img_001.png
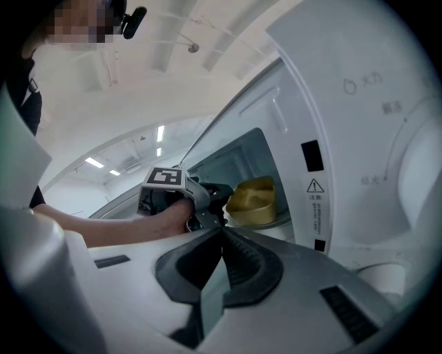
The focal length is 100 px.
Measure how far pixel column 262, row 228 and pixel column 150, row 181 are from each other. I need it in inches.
approx. 8.5 inches

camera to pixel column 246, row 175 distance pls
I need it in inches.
approx. 18.0 inches

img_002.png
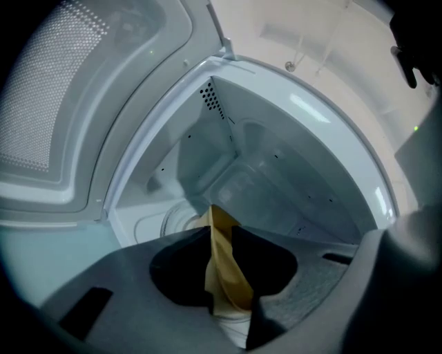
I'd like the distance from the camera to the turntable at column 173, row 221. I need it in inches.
approx. 5.9 inches

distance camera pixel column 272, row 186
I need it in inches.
approx. 10.9 inches

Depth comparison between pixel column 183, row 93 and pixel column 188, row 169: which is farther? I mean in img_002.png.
pixel column 188, row 169

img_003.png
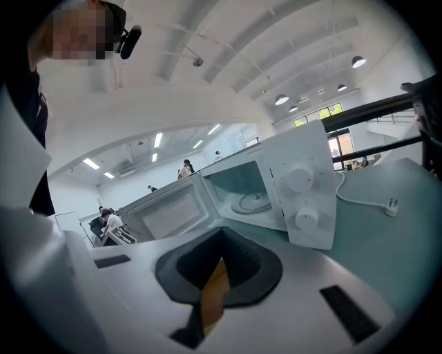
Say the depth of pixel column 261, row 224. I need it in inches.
approx. 11.6 inches

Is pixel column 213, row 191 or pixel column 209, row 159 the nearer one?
pixel column 213, row 191

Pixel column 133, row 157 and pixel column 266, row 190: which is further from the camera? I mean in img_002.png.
pixel column 266, row 190

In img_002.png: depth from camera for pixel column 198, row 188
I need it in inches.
approx. 11.2 inches

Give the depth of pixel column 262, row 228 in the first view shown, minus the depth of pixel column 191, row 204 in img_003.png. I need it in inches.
-9.0 inches

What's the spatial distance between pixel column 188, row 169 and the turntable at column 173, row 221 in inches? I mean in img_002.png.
approx. 4.0 inches

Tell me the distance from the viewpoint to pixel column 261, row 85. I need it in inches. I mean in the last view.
approx. 134.2 inches

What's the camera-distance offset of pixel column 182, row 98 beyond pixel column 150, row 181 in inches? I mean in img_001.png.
approx. 74.5 inches

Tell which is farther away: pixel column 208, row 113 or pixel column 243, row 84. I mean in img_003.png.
pixel column 243, row 84

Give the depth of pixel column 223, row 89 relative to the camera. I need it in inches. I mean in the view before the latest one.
approx. 3.1 inches

